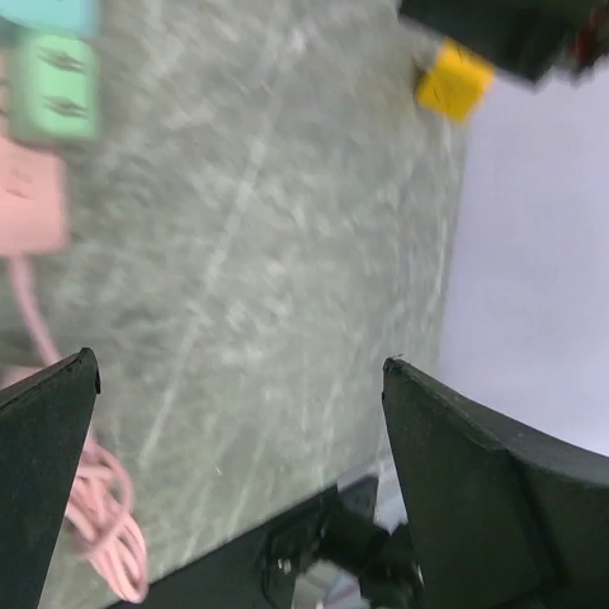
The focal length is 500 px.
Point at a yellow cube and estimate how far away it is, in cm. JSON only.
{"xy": [456, 83], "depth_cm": 50.5}
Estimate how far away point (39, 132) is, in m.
0.206
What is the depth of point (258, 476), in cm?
46.0
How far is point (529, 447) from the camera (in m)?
0.082
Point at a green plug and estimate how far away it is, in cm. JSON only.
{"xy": [52, 70], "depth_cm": 19.8}
